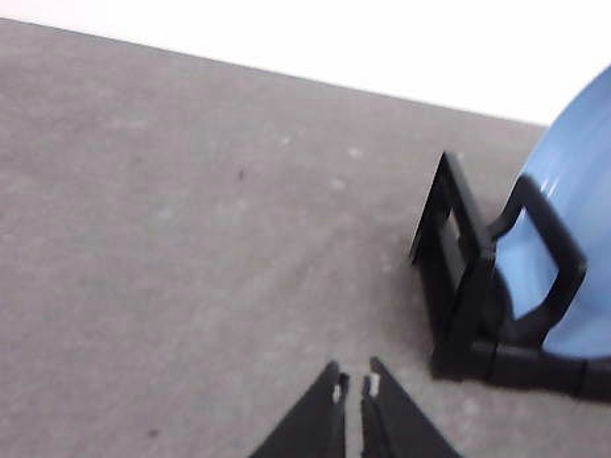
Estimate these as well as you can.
1. Estimate the true distance between the surface at (x=454, y=98) and the surface at (x=605, y=205).
Somewhere around 0.39 m.
2. How far is the surface at (x=24, y=7) from me, looking through this camera?
0.70 m from the camera.
3. How far into the scene is the surface at (x=605, y=205), counting from the camera?
The surface at (x=605, y=205) sits about 0.35 m away.
4. I need to know: is the surface at (x=173, y=358) nearer the camera than the surface at (x=349, y=247) is?
yes
